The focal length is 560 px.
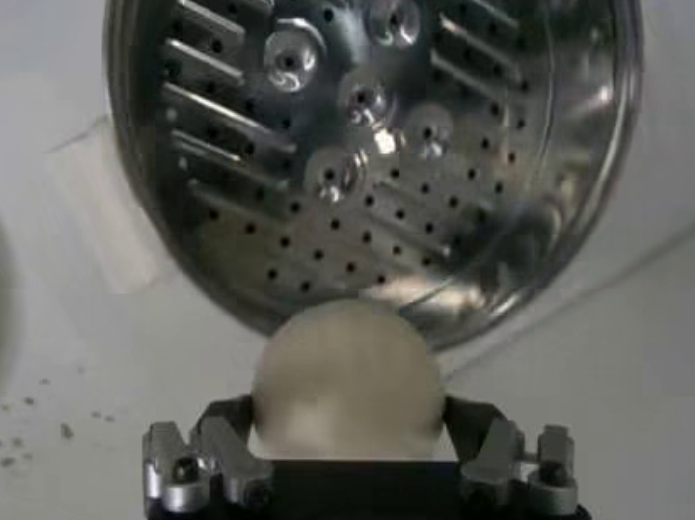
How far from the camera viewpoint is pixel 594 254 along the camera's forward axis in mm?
621

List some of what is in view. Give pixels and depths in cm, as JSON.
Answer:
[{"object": "baozi", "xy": [345, 375], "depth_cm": 22.0}]

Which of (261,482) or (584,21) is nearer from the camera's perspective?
(261,482)

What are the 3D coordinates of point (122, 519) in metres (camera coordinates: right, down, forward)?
(-0.219, 0.253, 0.520)

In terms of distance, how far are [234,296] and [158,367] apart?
0.826 feet

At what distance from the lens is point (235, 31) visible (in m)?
0.32

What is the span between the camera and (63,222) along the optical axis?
0.45m

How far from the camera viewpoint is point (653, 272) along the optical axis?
0.63 metres

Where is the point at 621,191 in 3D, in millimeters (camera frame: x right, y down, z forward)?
(295, -74, 612)

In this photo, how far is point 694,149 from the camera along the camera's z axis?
62.8cm

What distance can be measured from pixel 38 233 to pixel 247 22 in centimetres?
25.6

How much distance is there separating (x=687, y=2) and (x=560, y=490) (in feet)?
2.01

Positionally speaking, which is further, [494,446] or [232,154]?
[232,154]

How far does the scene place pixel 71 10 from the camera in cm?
41.5

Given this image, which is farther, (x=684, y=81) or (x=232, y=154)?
(x=684, y=81)

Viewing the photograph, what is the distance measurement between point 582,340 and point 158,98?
46.6 cm

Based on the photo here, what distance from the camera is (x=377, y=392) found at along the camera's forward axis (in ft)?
0.72

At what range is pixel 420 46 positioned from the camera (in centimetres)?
35.7
